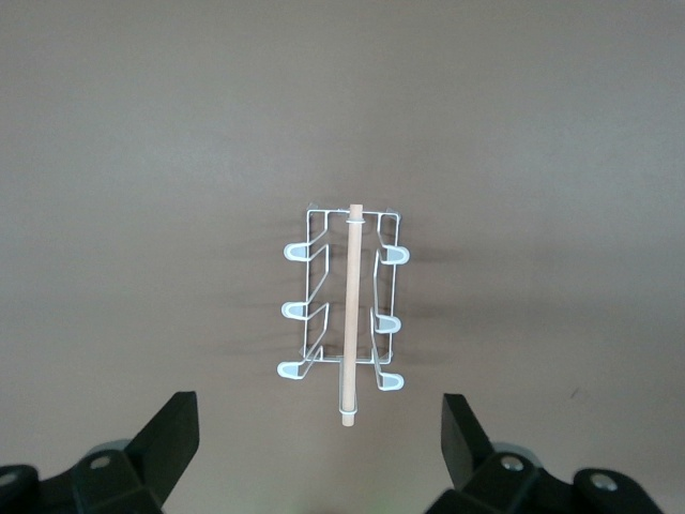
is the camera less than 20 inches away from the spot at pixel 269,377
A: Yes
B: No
B
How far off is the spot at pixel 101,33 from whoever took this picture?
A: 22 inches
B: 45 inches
A
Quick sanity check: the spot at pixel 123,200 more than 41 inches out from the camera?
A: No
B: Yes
A
